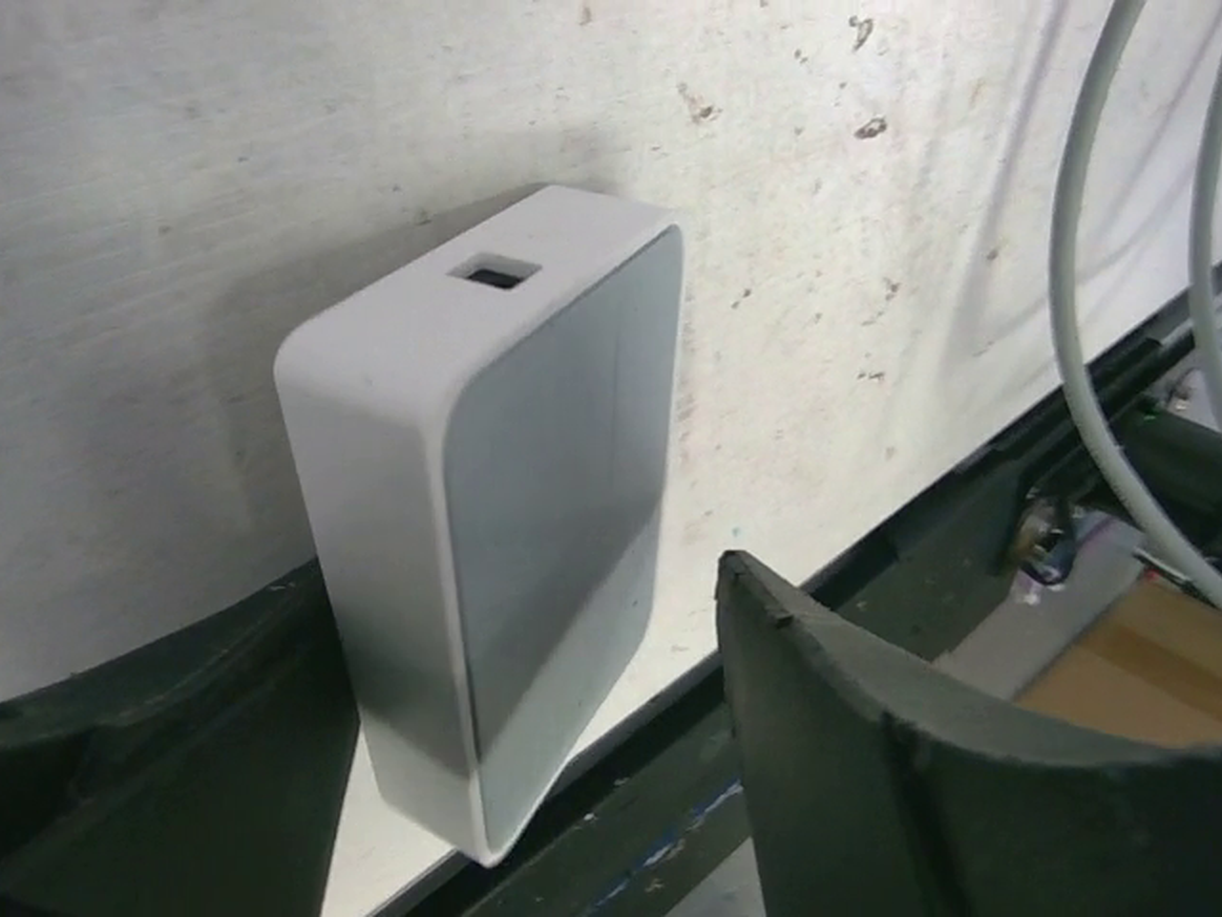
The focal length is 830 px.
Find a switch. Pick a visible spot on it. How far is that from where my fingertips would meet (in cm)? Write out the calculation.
Where the fingertips would meet: pixel (537, 562), depth: about 14.9 cm
Switch: pixel (545, 478), depth: about 10.9 cm
Forward = object depth - fingertip depth = 10.9 - 14.9 = -4.0 cm
Right of the fingertips: about 0.2 cm
Down from the fingertips: about -1.6 cm
Straight-line distance = sqrt(forward^2 + right^2 + down^2) = sqrt((-4.0)^2 + 0.2^2 + (-1.6)^2) = 4.3 cm
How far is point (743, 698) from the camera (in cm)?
12.1
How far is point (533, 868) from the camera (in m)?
0.262
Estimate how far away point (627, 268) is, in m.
0.113
